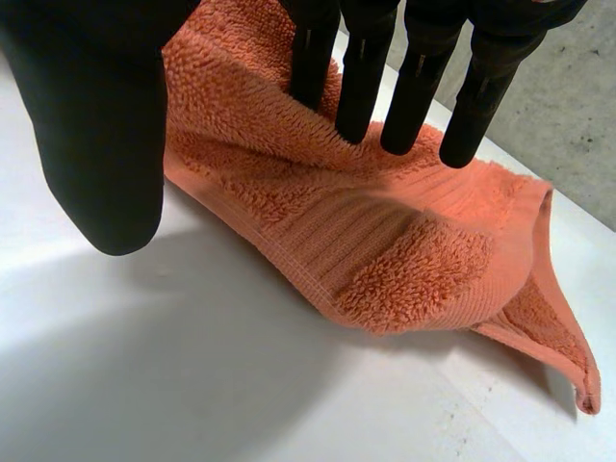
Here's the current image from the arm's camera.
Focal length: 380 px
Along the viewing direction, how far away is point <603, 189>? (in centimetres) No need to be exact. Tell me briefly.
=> The distance from the camera to point <603, 189> is 54 centimetres.
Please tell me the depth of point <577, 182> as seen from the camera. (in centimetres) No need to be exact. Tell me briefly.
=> The distance between the lens and point <577, 182> is 55 centimetres.
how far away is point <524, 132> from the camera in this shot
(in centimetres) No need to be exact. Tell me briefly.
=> From the lens, point <524, 132> is about 58 centimetres away.
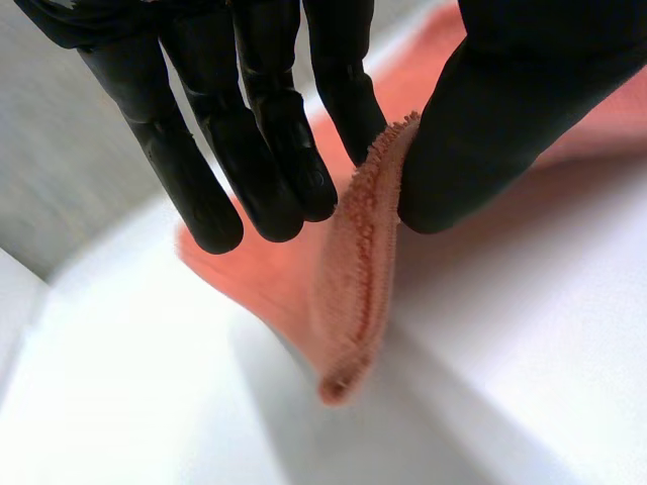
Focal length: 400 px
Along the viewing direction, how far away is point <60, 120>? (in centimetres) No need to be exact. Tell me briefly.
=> The distance from the camera to point <60, 120> is 57 centimetres.
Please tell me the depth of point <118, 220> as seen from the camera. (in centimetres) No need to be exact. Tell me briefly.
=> The distance between the lens and point <118, 220> is 65 centimetres.
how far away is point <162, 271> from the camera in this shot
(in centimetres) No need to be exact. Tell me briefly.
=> From the lens, point <162, 271> is about 44 centimetres away.
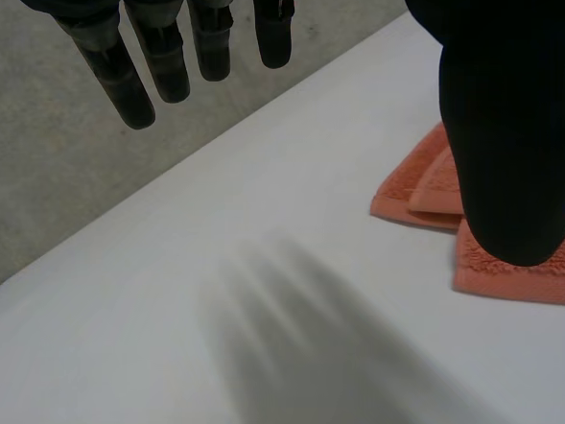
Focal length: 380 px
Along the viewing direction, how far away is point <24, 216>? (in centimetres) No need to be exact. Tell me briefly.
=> The distance from the camera to point <24, 216> is 64 centimetres.
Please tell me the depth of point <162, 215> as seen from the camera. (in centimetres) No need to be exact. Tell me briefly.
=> The distance between the lens and point <162, 215> is 56 centimetres.
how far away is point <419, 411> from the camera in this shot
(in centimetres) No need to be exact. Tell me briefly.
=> From the lens, point <419, 411> is about 19 centimetres away.
